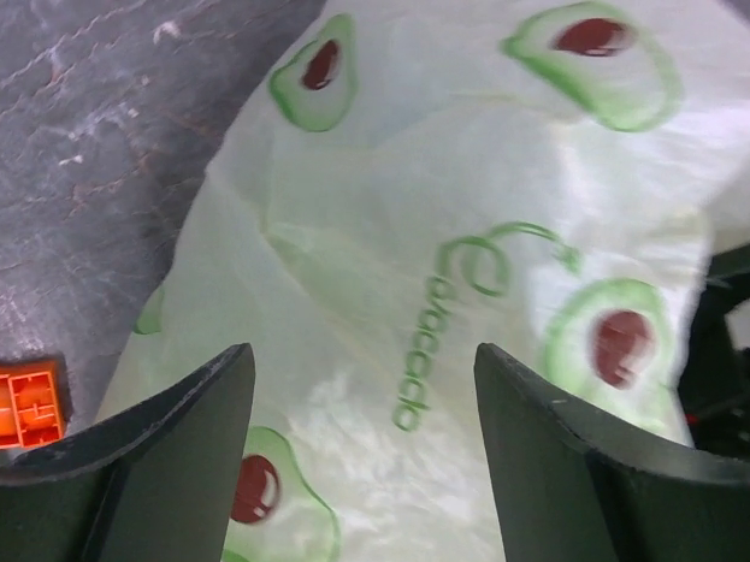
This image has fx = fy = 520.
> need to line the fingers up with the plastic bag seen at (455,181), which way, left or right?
Right, I think.
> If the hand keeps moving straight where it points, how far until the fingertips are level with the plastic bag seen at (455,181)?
Roughly 3.8 cm ahead of the tips.
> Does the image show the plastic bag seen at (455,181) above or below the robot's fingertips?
The plastic bag seen at (455,181) appears above the robot's fingertips in the image.
